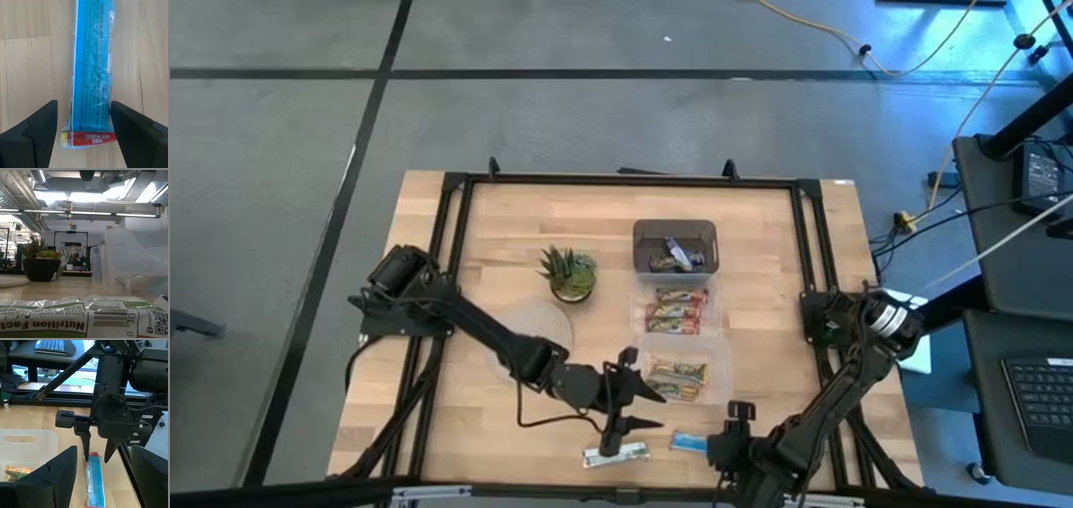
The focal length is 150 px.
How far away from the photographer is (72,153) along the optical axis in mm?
118

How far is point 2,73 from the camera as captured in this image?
113 millimetres

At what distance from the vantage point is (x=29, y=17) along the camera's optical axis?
0.381 feet

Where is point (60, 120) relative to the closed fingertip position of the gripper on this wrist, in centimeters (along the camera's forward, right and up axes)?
(0.8, -1.9, -1.0)

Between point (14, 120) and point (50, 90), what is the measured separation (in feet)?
0.121

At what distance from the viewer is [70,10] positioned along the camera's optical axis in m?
0.120

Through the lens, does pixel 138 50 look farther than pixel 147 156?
Yes

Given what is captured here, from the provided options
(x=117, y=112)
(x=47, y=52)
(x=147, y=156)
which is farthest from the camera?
(x=47, y=52)

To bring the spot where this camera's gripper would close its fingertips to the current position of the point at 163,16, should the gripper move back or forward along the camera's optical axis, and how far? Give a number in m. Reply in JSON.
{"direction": "forward", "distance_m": 0.019}

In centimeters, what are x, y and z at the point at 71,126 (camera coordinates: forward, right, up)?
(10.2, -0.9, -2.9)

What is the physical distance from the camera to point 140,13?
0.127 metres

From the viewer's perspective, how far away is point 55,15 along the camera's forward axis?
0.389 ft

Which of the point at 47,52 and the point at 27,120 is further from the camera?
the point at 47,52

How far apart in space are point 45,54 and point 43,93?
0.098 feet

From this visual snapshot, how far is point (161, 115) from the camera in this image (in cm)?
12.7

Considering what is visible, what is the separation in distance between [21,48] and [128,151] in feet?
0.336

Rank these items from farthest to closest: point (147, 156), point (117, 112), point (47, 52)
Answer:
point (47, 52) > point (117, 112) > point (147, 156)

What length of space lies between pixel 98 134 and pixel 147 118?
37mm

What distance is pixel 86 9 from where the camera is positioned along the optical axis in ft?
0.341

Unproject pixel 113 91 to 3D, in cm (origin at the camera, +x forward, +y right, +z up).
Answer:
(12.3, 2.3, -0.6)

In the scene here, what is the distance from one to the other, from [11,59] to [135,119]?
0.097 metres

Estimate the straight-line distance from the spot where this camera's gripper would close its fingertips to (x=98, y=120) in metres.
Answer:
0.012

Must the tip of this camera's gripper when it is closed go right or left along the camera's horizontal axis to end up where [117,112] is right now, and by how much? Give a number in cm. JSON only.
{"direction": "right", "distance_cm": 1.9}

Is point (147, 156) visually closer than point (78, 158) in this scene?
Yes

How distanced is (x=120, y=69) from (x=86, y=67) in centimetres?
3.4

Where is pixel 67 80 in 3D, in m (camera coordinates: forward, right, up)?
(0.119, -0.013, 0.003)

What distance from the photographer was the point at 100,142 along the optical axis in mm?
103
